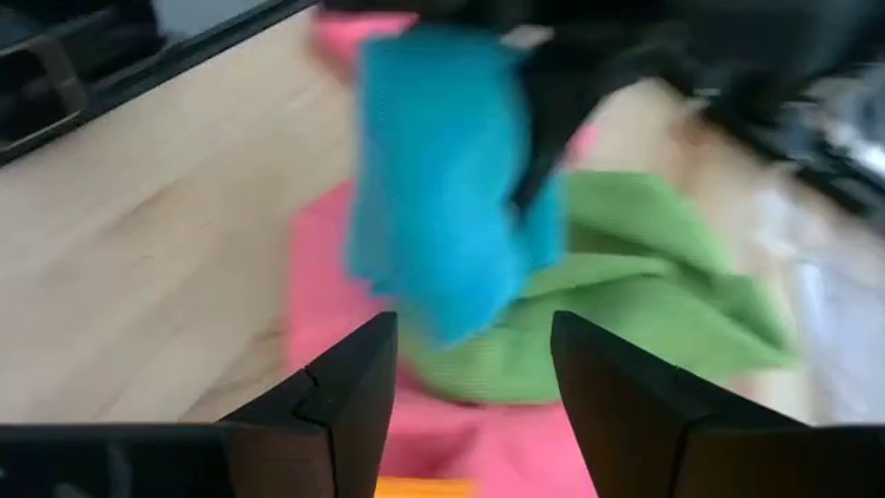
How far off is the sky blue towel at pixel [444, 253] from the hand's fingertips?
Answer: 3.6 cm
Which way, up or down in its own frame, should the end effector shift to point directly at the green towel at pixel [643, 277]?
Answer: down
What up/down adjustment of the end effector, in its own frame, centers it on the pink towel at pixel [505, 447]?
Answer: 10.0 cm down
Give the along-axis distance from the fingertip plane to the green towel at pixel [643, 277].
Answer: 12.7 cm
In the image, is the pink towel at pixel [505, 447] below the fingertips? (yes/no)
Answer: yes
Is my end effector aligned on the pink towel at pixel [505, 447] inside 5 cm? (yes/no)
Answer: no
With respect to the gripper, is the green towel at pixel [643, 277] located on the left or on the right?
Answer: right
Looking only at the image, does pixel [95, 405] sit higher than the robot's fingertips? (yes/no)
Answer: no
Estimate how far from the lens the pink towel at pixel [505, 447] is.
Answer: 20.4 cm
